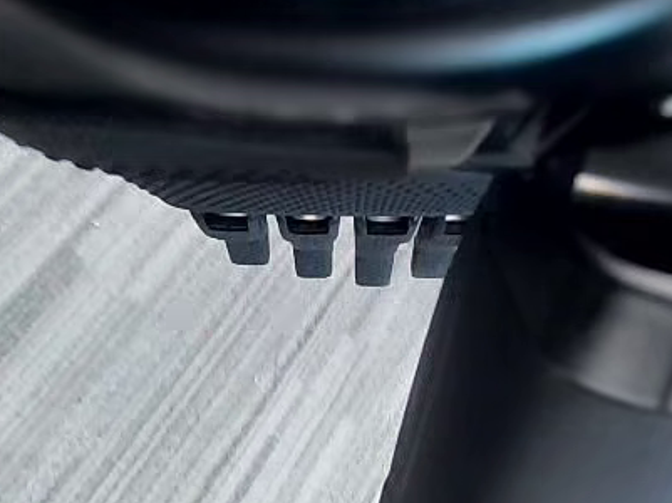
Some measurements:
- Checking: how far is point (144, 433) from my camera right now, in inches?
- ~21.8in
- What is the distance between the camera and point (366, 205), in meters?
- ~0.076m
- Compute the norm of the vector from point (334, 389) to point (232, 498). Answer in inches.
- ~7.6in
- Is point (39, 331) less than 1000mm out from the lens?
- yes
